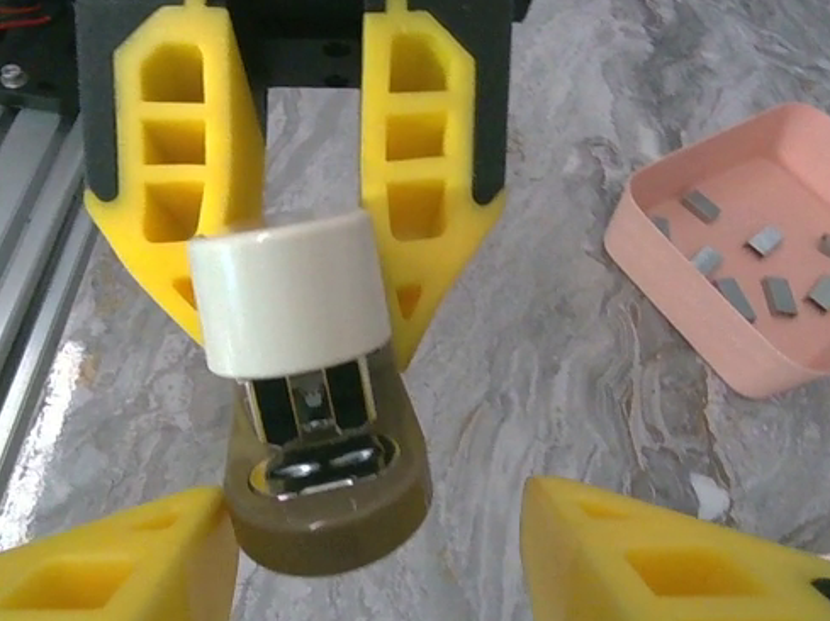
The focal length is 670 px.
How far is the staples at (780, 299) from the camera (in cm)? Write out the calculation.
Physical span ≈ 2.4 cm
Opposite edges: (773, 276), (786, 317)
Apparent span = sqrt((786 - 773)^2 + (317 - 276)^2) = 43 px
Depth = focal length * physical span / apparent span = 670 * 2.4 / 43 = 37.4 cm
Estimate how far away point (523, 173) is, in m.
0.39
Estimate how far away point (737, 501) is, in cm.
29.5
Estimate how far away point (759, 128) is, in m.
0.40
